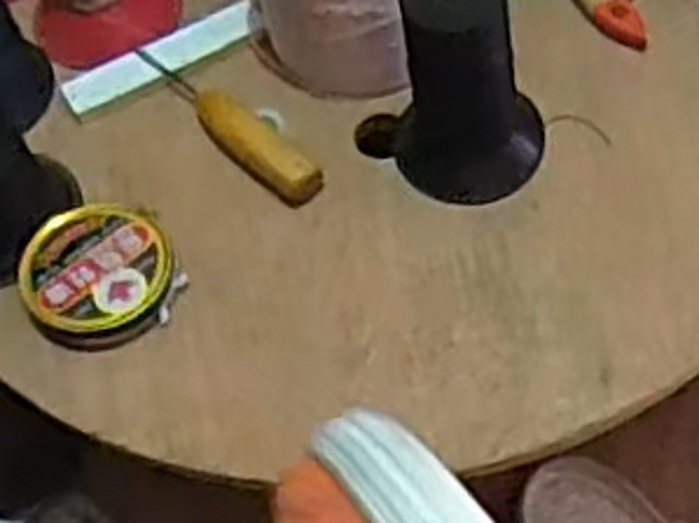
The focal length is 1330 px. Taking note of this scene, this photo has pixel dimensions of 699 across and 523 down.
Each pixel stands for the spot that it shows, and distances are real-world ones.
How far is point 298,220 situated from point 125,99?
0.131 meters

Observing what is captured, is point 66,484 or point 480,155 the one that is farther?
point 66,484

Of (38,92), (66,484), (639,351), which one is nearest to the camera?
(639,351)

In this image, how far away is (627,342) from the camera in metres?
0.630

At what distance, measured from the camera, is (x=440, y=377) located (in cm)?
63.7

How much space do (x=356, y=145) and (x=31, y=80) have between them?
7.05 inches

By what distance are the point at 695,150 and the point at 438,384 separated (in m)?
0.190

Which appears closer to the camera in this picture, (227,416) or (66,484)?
(227,416)

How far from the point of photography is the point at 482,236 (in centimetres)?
67.4

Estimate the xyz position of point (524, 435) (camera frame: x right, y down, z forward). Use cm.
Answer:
(8.2, 8.1, 61.5)

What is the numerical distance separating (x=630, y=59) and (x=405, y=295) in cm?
18.8

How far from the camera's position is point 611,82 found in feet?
2.336

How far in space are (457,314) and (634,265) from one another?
92 mm

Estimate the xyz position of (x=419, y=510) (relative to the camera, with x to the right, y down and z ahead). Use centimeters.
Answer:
(1.8, 6.2, 33.5)

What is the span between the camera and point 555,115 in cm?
70.3

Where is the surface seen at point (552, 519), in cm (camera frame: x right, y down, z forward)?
(13.7, 17.5, 89.0)

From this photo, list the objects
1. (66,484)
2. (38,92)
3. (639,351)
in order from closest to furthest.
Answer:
(639,351)
(38,92)
(66,484)

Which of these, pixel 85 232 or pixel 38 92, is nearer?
pixel 85 232

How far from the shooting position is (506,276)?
0.661m

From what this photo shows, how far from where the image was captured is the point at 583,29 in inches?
28.48

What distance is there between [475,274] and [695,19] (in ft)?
0.667

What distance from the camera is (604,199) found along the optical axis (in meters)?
0.675

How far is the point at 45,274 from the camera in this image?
675 mm
